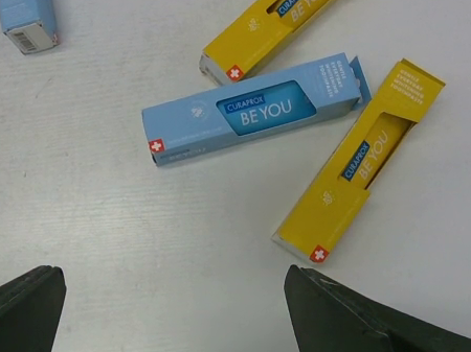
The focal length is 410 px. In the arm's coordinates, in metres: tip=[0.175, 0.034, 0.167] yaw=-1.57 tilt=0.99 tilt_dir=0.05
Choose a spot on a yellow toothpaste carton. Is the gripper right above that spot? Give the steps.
Yellow toothpaste carton: pixel (338, 192)
Where the gripper would land: (184, 266)
Gap right in the image ≈ 0.108 m
Gap up in the image ≈ 0.051 m
Image right, in the arm's axes = (cos(yaw), sin(yaw)) = (cos(-1.57), sin(-1.57)) = (0.001, -1.000)
Image up, in the arm's axes = (-sin(yaw), cos(yaw)) = (1.000, 0.001)
Move = gap right × image right + gap up × image up = 0.108 × (0.001, -1.000) + 0.051 × (1.000, 0.001) = (0.051, -0.108) m
Target = tip + move = (0.175, 0.034) + (0.051, -0.108) = (0.226, -0.074) m
Length of the move = √(0.051² + (-0.108)²) = 0.119 m
Lined up (within 0.02 m)? 0.119 ≥ 0.02, so no
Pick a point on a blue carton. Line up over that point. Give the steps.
Blue carton: pixel (321, 90)
Where the gripper would land: (184, 266)
Gap right in the image ≈ 0.101 m
Gap up in the image ≈ 0.128 m
Image right, in the arm's axes = (cos(yaw), sin(yaw)) = (cos(-1.57), sin(-1.57)) = (0.001, -1.000)
Image up, in the arm's axes = (-sin(yaw), cos(yaw)) = (1.000, 0.001)
Move = gap right × image right + gap up × image up = 0.101 × (0.001, -1.000) + 0.128 × (1.000, 0.001) = (0.128, -0.101) m
Target = tip + move = (0.175, 0.034) + (0.128, -0.101) = (0.303, -0.067) m
Length of the move = √(0.128² + (-0.101)²) = 0.163 m
Lined up before the move (within 0.02 m)? 0.163 ≥ 0.02, so no
